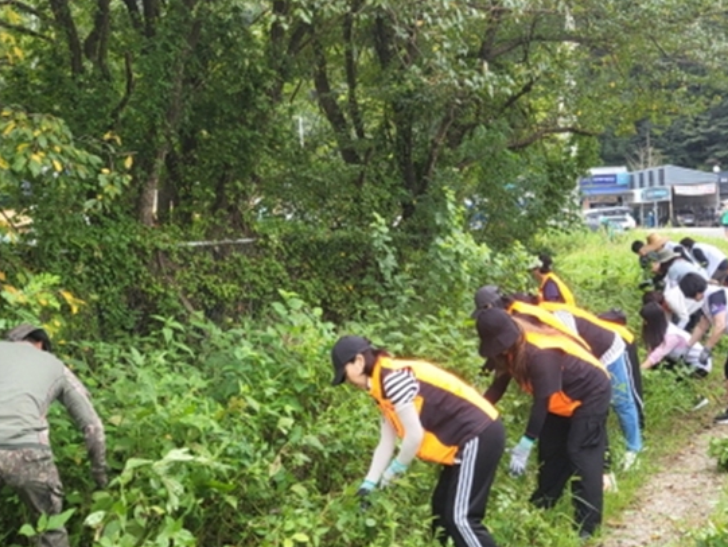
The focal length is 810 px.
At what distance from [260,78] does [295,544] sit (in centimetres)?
639

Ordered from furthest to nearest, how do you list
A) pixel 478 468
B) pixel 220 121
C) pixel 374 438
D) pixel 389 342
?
pixel 220 121 > pixel 389 342 > pixel 374 438 > pixel 478 468

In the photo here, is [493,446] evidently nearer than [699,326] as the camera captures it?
Yes

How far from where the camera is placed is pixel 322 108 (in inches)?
473

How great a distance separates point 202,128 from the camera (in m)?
9.55

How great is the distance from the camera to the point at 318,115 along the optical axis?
1229 centimetres

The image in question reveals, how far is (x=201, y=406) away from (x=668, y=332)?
523 centimetres

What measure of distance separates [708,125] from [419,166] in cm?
5329

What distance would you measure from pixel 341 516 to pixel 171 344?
1.92 metres

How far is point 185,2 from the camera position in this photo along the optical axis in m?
8.82

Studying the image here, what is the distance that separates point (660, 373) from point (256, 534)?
515 centimetres

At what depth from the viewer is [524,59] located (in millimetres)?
11522

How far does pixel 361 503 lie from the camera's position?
168 inches

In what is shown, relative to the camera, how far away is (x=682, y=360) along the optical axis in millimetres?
8437

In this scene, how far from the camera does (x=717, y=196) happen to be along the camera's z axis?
5178 cm

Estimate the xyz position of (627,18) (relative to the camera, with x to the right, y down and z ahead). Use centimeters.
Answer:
(336, -325, 1022)

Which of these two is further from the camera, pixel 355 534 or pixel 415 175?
pixel 415 175

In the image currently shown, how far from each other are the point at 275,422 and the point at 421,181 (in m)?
7.10

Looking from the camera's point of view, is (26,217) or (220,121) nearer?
(26,217)

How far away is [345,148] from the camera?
11.3 meters

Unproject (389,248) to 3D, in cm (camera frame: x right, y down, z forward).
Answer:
(28, -27, 873)

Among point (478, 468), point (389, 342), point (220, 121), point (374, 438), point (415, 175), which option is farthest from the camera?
point (415, 175)

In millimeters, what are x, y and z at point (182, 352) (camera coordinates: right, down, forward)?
(-1558, 674, 6972)
